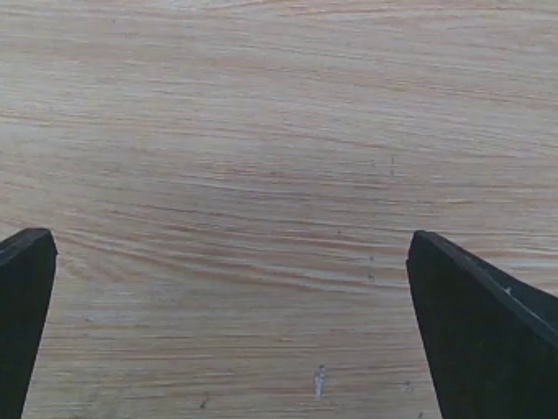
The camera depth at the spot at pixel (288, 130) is 244 mm.
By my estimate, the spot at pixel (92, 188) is 220 mm from the camera.
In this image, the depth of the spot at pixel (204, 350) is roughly 201 mm.
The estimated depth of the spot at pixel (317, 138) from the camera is 244 mm.
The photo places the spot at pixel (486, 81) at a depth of 270 mm.
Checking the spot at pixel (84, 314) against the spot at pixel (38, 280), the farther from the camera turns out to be the spot at pixel (84, 314).
